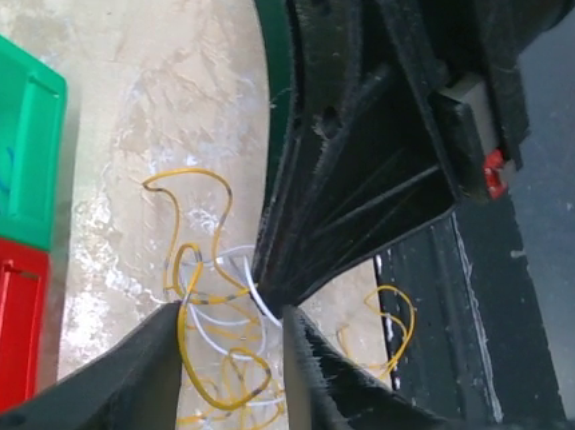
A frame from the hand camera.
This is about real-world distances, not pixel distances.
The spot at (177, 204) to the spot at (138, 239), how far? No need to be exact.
Roughly 35 millimeters in a straight line.
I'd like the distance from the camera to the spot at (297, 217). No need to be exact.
The depth is 169 millimeters.
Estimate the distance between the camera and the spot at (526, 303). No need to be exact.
About 363 millimeters from the camera.
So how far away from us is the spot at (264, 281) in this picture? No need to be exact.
Its depth is about 183 millimeters.
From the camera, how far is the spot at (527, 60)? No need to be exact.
Roughly 459 millimeters.
